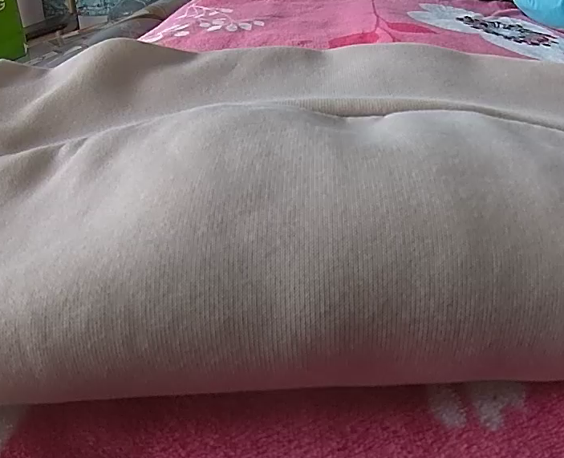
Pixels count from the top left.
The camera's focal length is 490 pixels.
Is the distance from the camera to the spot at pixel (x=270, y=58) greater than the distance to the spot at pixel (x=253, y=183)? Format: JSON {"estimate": true}
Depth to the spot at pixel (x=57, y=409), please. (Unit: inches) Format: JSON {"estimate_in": 4}
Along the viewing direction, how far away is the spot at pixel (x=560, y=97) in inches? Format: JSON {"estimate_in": 9}
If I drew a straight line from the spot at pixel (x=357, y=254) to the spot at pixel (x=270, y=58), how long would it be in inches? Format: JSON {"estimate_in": 7}
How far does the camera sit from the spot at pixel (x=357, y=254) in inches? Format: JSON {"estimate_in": 3}
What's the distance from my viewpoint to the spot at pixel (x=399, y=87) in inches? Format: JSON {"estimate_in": 9}
